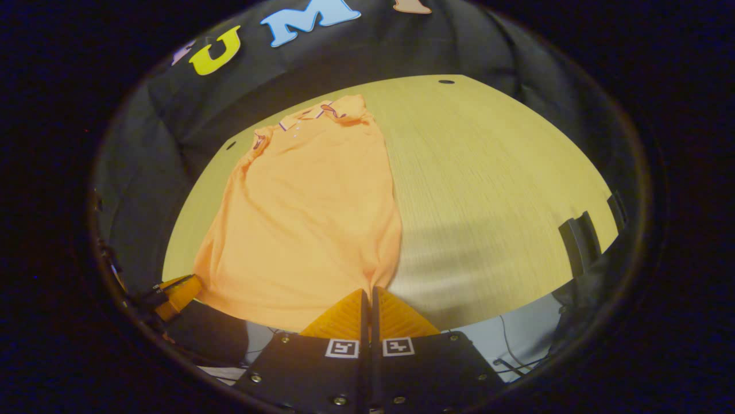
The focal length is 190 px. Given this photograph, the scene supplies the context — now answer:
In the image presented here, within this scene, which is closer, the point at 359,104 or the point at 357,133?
the point at 357,133

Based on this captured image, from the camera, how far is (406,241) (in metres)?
0.177

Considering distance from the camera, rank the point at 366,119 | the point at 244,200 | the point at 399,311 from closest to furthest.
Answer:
the point at 399,311 → the point at 244,200 → the point at 366,119

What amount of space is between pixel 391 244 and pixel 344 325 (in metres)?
0.104

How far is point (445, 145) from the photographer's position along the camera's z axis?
0.238 meters

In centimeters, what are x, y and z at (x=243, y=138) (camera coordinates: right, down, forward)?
(-47.5, -31.4, 52.8)

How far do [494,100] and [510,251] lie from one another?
1.384 ft

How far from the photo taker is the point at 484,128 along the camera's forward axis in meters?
0.241

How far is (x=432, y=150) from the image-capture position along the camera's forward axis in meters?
0.237

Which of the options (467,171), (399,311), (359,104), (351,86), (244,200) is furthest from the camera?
(351,86)

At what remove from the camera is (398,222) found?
0.188 meters

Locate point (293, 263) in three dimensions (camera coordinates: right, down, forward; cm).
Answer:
(-8.5, 6.5, 18.7)

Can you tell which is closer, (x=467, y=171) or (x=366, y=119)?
(x=467, y=171)

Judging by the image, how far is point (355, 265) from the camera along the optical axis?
17.1 cm

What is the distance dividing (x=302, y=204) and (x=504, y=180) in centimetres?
26.6

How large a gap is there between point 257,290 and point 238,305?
4.8 centimetres

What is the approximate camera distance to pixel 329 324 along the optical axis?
0.087 m

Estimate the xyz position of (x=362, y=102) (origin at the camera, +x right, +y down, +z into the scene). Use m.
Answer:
(-0.016, -0.295, 0.369)

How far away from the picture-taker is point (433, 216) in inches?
7.24

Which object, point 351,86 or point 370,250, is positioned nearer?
point 370,250

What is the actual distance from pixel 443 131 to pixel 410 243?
0.712ft

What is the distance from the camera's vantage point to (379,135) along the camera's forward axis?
0.282 metres

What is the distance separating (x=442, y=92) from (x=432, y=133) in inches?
9.58
